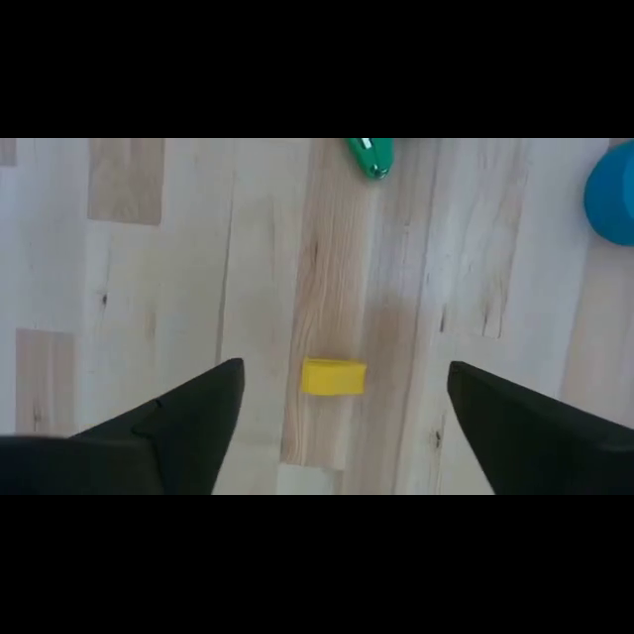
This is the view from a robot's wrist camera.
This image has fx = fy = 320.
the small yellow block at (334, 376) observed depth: 19 centimetres.
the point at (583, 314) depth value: 20 centimetres.
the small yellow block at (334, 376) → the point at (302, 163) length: 13 centimetres.
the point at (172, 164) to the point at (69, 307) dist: 11 centimetres.
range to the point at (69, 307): 20 centimetres.
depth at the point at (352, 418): 21 centimetres.
